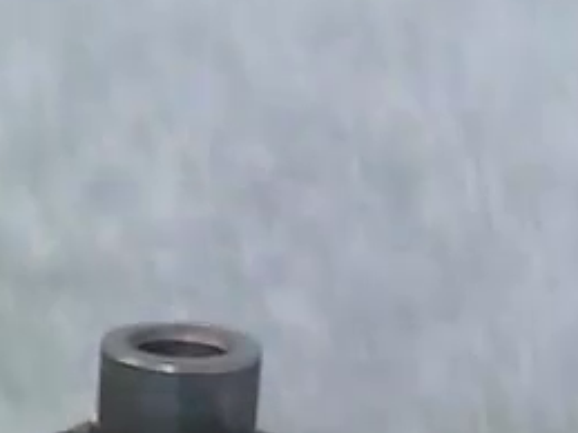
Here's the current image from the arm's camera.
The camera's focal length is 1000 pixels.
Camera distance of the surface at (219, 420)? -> roughly 4.6 in
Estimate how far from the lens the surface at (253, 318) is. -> roughly 11.6 in
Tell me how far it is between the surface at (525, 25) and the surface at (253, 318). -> roughly 8.0 in
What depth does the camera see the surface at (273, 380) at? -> roughly 11.2 in
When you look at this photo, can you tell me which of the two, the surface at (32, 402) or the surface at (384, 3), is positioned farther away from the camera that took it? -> the surface at (384, 3)
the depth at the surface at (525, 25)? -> roughly 16.8 in
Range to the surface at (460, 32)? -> roughly 16.3 in
